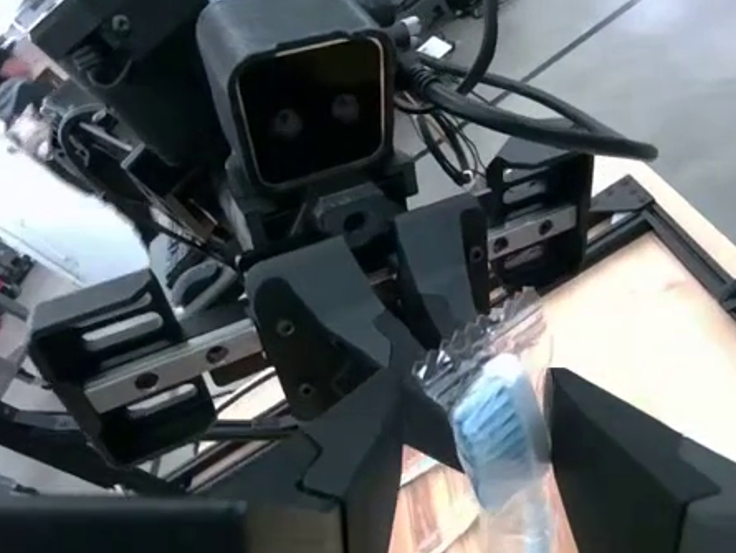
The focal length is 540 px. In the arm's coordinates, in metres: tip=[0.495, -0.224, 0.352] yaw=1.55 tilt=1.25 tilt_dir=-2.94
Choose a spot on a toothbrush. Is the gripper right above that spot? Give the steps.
Toothbrush: pixel (495, 418)
Where the gripper would land: (475, 387)
Offset right in the image ~ 0.007 m
Offset up in the image ~ -0.014 m
Image right, in the arm's axes = (cos(yaw), sin(yaw)) = (cos(1.55), sin(1.55)) = (0.021, 1.000)
Image up, in the arm's axes = (-sin(yaw), cos(yaw)) = (-1.000, 0.021)
Move = offset right * image right + offset up * image up = 0.007 * (0.021, 1.000) + (-0.014) * (-1.000, 0.021) = (0.014, 0.007) m
Target = tip + move = (0.495, -0.224) + (0.014, 0.007) = (0.509, -0.217) m
Length of the move = sqrt(0.014**2 + 0.007**2) = 0.016 m
Lined up (within 0.02 m)? 0.016 < 0.02, so yes
